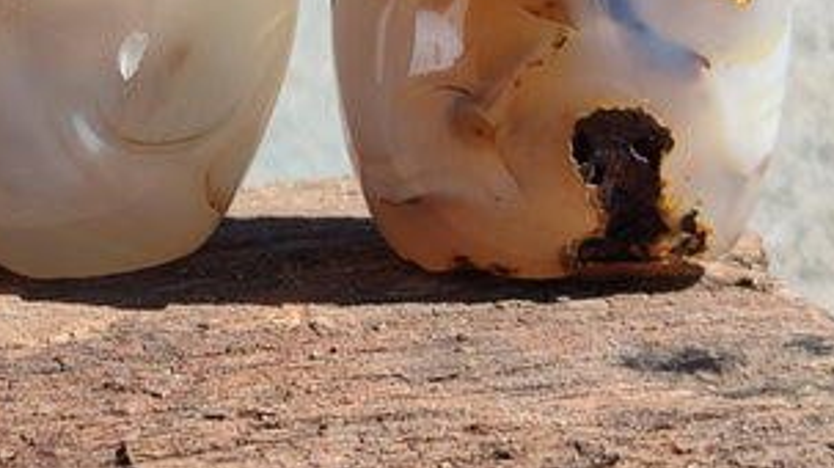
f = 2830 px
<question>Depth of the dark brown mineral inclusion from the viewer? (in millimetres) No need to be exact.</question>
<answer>427 mm</answer>
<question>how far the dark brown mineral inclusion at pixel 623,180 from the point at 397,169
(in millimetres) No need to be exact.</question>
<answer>35 mm</answer>
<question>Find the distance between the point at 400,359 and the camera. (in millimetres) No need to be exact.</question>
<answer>417 mm</answer>
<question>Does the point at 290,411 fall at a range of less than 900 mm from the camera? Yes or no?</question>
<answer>yes</answer>
